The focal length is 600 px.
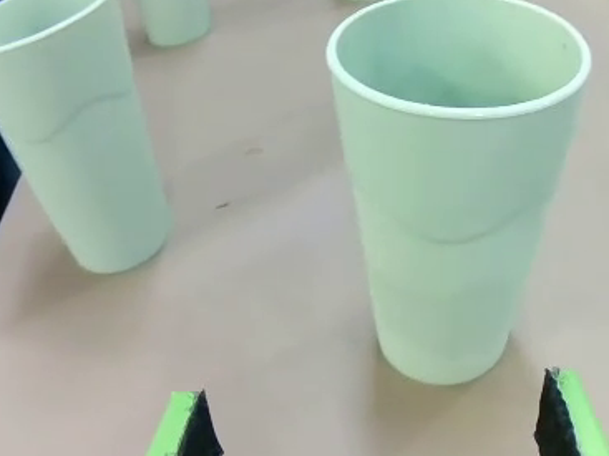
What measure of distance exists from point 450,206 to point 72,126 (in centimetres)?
18.9

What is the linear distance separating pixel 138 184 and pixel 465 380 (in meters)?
0.20

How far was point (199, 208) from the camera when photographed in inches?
15.25

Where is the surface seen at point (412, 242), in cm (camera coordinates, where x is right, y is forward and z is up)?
(3.7, 20.5, -0.5)

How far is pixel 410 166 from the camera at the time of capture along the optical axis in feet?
0.58

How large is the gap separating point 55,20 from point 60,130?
8.1 centimetres

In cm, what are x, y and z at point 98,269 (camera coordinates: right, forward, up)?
(-12.6, 35.2, -2.5)

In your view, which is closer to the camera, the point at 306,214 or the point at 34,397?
the point at 34,397

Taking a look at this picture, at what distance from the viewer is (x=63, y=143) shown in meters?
0.28

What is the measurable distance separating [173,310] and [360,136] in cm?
18.6

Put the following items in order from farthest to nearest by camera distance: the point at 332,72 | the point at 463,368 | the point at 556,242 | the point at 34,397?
the point at 556,242 > the point at 34,397 > the point at 463,368 > the point at 332,72

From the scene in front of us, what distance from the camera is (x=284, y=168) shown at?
1.336ft

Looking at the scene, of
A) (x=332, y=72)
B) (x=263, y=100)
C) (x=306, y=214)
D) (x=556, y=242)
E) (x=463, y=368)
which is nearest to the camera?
(x=332, y=72)

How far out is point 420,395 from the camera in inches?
10.71

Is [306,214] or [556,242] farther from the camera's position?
[306,214]

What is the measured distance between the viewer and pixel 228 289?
335mm

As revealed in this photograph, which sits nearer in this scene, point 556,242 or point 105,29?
point 105,29

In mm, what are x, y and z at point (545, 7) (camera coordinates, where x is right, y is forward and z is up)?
(245, 553, 226)

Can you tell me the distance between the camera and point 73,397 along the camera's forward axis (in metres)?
0.29

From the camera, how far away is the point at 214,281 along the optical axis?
1.117ft

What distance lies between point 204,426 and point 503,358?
192 mm

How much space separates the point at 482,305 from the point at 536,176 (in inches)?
2.66

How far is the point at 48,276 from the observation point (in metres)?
0.36
